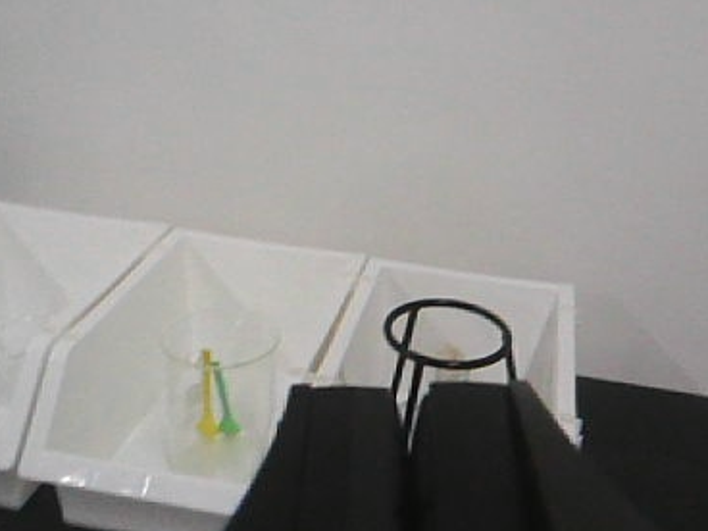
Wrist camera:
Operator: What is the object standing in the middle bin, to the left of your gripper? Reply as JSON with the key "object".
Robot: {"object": "clear cup"}
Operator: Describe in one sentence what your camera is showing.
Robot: A row of white open bins stands in front of a pale wall, with a clear cup holding a yellow and a green stick in one bin, a black ring-topped wire stand at another, and dark gripper fingers at the bottom edge.
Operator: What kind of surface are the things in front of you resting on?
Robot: They appear to be on a dark, black surface.
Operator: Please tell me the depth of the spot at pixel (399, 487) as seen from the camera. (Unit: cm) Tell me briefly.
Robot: Looks like 9.6 cm.
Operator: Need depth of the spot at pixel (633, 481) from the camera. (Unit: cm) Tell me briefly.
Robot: Maybe 68.7 cm.
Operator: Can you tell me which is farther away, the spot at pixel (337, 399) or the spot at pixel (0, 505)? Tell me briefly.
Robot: The spot at pixel (0, 505), it's more distant.
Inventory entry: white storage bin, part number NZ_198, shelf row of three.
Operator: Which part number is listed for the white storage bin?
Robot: The listed part number is NZ_198.
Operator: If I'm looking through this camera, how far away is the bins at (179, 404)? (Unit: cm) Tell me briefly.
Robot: Roughly 65.6 cm.
